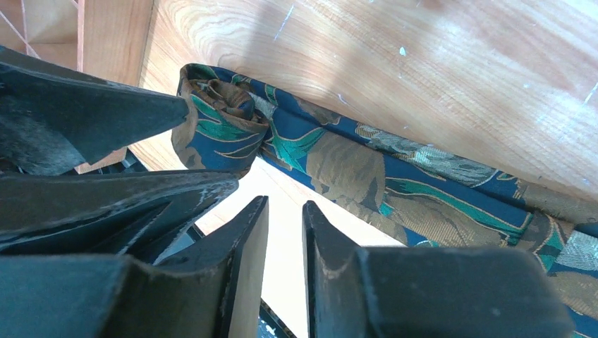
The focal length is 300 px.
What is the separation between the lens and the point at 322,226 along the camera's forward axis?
10.2 centimetres

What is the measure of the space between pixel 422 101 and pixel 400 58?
23 millimetres

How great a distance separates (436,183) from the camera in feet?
0.470

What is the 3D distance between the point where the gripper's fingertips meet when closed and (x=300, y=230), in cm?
8.0

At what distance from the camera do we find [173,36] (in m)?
0.231

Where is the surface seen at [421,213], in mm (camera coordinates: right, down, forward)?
(62, 23, 149)

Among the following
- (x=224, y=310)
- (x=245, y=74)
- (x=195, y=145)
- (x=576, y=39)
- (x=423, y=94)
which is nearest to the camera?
(x=224, y=310)

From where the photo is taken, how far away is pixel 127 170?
338 mm

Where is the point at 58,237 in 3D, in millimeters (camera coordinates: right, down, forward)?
(-65, 19, 82)

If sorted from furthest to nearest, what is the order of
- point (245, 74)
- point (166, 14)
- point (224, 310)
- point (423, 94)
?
point (166, 14) → point (245, 74) → point (423, 94) → point (224, 310)

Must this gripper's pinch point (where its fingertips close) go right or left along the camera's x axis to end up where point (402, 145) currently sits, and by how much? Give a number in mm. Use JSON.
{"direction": "right", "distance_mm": 58}

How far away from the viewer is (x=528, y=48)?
11.7 cm

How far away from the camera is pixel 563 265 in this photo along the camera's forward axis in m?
0.122

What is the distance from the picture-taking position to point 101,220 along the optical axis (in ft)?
0.299

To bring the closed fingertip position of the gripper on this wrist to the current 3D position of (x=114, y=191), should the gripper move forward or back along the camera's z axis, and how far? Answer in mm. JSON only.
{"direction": "back", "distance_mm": 55}

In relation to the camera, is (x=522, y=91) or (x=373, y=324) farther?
(x=522, y=91)

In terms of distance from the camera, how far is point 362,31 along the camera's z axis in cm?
15.1

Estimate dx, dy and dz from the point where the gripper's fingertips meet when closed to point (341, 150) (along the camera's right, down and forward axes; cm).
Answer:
(3.1, -2.7, 1.7)

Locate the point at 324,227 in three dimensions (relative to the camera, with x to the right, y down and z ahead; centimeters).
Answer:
(0.9, 2.0, 10.1)

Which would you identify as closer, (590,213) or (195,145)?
(590,213)

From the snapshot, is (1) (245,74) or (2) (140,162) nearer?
(1) (245,74)

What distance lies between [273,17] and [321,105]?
59 mm

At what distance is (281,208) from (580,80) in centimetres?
17.6

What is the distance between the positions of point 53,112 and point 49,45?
0.743ft

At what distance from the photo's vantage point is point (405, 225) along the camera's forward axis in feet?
0.511

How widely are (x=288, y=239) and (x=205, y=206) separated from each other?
4.37 inches

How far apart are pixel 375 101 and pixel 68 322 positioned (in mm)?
153
